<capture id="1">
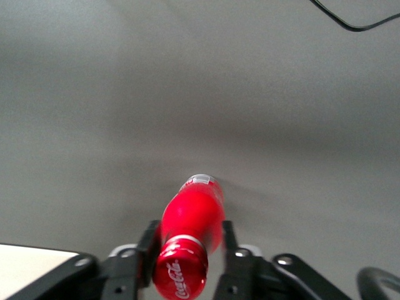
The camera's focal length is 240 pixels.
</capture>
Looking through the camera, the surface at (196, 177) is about 11.1 inches away.
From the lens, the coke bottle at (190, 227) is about 5.8 inches away.
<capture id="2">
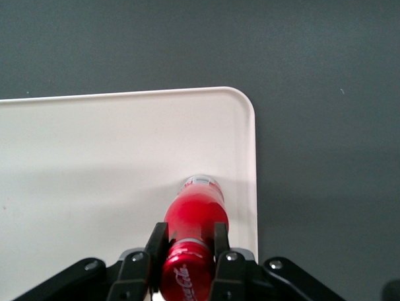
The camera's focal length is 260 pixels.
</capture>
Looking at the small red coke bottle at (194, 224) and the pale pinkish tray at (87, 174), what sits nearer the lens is the small red coke bottle.
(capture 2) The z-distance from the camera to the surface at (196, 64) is 11.4 inches.
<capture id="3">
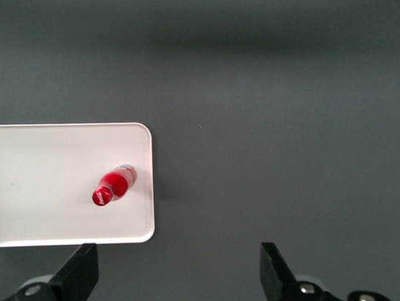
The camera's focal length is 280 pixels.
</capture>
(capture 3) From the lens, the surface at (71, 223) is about 24.0 inches away.
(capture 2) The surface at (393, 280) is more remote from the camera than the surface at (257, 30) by 2.0 inches.
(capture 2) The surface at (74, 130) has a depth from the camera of 11.9 inches.
